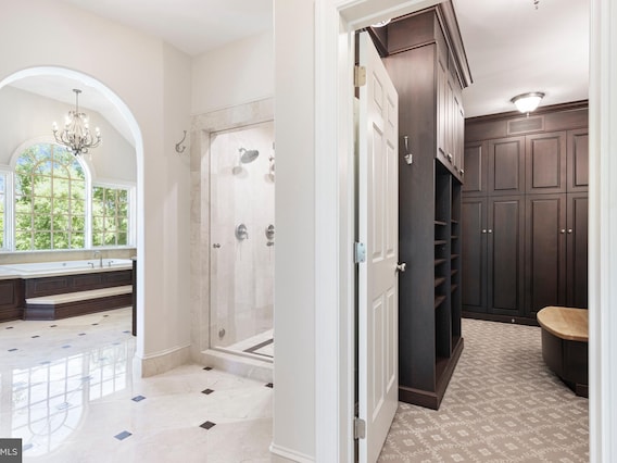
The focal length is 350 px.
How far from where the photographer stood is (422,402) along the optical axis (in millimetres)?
2479

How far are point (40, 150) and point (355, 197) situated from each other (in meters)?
6.32

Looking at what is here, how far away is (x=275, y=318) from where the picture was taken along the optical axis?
67.3 inches

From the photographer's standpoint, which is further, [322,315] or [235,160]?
[235,160]

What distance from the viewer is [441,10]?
2.43 meters

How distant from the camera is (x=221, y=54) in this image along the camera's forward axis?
3142mm

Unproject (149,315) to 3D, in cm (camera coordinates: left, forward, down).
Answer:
(137, 292, 72)

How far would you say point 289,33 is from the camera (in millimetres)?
1680

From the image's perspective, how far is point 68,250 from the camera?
601cm

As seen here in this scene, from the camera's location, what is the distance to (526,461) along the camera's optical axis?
190cm

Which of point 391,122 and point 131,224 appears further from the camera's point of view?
point 131,224

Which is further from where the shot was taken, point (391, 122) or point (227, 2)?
point (227, 2)

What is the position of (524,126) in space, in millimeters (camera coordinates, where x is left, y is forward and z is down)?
(-2918, 4835, -1424)

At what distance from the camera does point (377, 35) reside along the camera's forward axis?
243 centimetres

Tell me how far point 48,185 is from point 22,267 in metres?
1.52

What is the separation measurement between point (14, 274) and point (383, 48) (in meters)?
5.40

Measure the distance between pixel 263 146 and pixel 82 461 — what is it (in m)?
3.32

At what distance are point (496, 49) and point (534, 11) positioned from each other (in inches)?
21.8

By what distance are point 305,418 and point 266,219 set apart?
115 inches

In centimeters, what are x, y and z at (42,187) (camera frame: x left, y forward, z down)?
(455, 574, -75)

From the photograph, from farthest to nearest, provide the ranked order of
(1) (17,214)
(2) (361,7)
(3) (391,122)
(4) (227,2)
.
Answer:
(1) (17,214) > (4) (227,2) > (3) (391,122) > (2) (361,7)

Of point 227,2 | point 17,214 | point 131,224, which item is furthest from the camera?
point 131,224

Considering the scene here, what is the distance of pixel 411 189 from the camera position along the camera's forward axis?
8.31 feet
